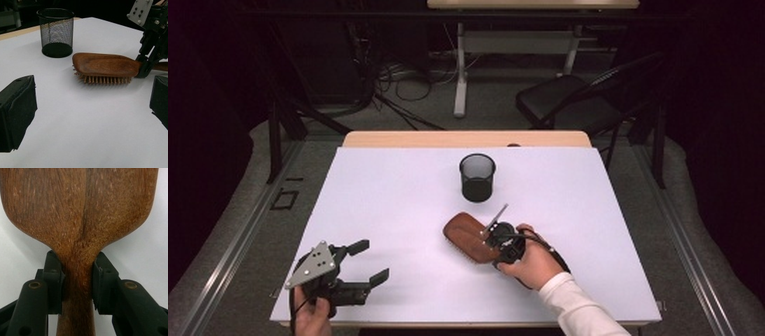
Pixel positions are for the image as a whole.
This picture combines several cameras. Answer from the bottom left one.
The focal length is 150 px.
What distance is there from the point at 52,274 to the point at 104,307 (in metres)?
0.030

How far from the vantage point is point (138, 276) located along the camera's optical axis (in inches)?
4.66

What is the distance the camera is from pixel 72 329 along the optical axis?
7.4 cm

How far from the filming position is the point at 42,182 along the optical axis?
0.062 m

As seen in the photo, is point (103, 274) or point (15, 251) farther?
point (15, 251)

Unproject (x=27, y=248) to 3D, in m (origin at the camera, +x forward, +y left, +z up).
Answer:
(0.108, 0.042, 0.003)

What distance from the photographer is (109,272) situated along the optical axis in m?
0.068

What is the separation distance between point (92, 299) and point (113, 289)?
0.016 metres

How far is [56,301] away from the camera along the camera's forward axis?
6.8cm

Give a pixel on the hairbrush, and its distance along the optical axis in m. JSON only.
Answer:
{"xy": [78, 202], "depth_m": 0.065}

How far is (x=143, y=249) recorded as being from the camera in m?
0.118

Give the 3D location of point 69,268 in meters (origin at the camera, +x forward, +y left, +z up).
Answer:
(0.073, 0.007, -0.008)

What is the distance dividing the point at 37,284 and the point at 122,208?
4.9cm

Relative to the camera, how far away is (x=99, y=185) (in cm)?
6.4

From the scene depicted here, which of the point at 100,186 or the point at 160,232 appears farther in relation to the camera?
the point at 160,232

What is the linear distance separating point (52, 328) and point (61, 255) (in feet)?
0.189

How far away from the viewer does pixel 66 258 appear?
0.071m
